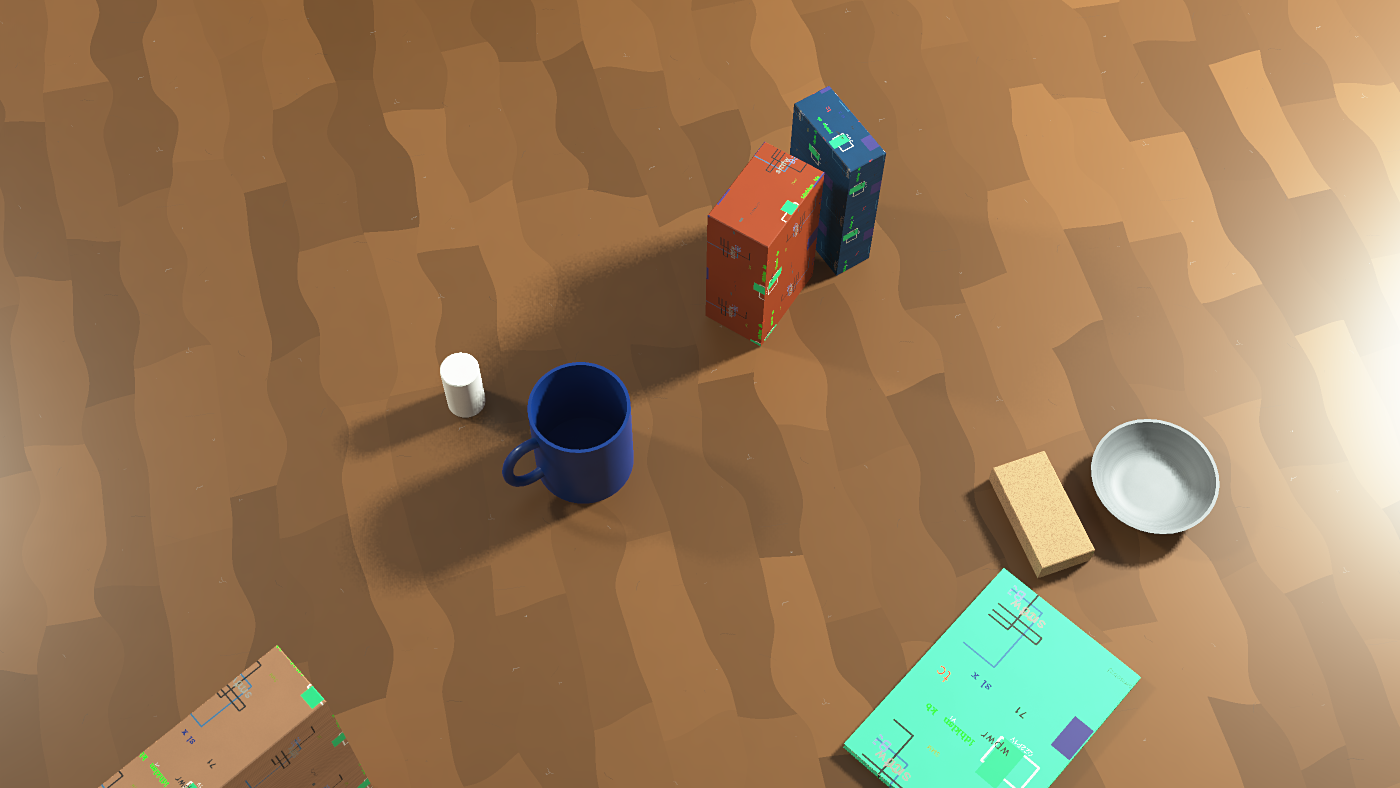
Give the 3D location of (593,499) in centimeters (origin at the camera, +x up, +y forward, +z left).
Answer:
(-9.6, 162.8, 9.7)

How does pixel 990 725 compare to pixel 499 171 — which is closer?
pixel 990 725

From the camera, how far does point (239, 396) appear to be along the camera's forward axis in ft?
5.53

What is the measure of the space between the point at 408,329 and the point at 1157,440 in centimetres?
71.6

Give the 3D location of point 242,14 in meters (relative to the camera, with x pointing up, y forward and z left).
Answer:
(0.405, 1.905, 0.488)

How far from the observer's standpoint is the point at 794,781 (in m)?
1.51

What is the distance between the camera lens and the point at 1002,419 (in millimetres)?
1678

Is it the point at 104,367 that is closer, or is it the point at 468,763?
the point at 468,763

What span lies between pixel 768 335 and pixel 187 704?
0.63 meters

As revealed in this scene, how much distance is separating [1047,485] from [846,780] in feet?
1.08

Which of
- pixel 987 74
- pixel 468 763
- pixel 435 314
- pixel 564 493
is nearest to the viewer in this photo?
pixel 468 763

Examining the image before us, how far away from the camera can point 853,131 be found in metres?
1.62

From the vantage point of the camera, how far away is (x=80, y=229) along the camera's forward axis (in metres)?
1.77

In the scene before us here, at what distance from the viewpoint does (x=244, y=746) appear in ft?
4.02

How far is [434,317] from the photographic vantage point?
1.73 metres

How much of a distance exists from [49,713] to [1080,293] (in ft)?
3.36

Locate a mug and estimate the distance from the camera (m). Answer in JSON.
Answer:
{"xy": [577, 423], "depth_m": 1.668}

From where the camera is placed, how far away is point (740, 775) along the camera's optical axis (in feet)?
4.96
